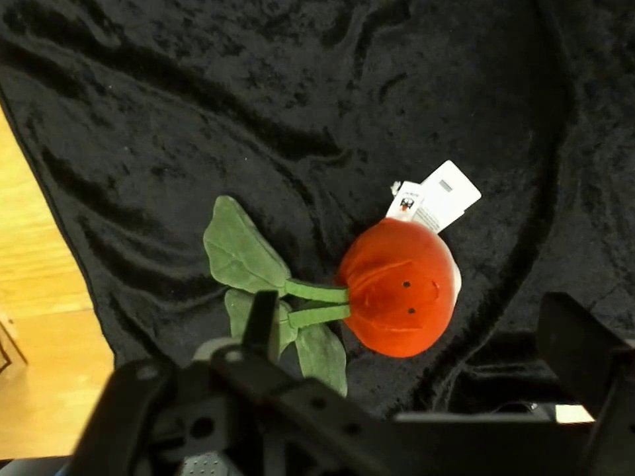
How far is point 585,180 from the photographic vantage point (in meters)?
0.297

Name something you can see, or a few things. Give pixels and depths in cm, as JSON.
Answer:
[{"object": "red plush vegetable", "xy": [400, 293], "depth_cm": 27.1}]

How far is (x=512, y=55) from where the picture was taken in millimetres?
275

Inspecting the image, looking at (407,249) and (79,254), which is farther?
(79,254)

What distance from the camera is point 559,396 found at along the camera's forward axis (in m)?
0.343

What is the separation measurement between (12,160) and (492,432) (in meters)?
0.364

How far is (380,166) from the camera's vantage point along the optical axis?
309 millimetres

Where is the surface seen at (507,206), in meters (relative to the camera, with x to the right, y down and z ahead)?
(0.121, -0.020, 0.309)

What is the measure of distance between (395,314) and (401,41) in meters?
0.156

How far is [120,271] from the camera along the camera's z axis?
0.364 meters

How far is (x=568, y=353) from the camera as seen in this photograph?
5.56 inches

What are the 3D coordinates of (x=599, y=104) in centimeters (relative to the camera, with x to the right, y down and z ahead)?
(16.2, -7.7, 27.9)

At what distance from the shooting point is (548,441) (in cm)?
8.9

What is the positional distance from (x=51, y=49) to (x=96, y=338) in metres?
0.220

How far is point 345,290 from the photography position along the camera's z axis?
0.293 m

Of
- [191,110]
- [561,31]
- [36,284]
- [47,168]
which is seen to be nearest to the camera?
[561,31]

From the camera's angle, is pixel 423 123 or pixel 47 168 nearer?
pixel 423 123

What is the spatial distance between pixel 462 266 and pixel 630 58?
0.502ft
